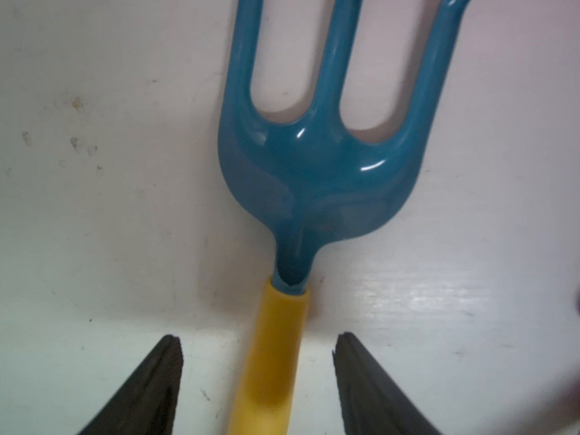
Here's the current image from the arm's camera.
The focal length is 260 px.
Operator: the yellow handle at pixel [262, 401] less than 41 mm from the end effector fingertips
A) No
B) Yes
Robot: B
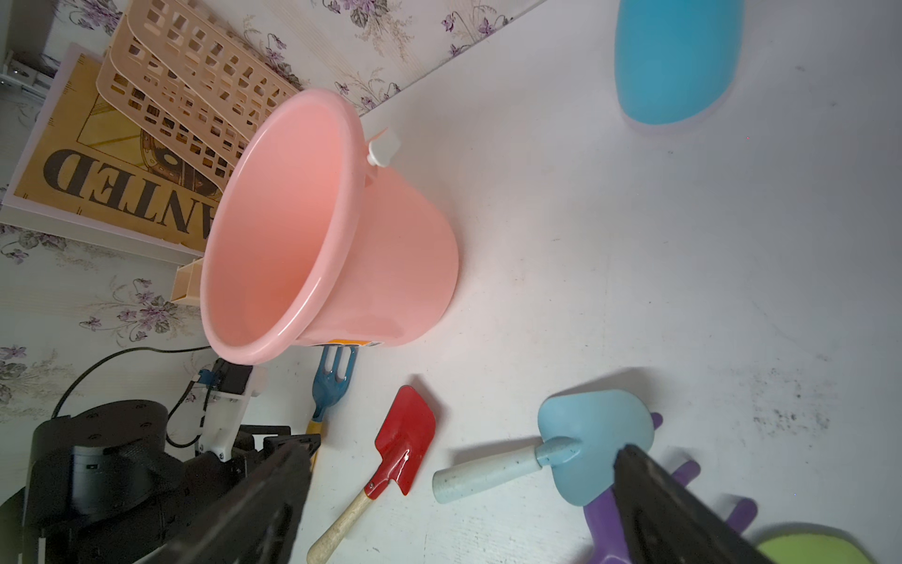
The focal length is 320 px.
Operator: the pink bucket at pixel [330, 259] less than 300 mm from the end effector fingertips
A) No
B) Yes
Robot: B
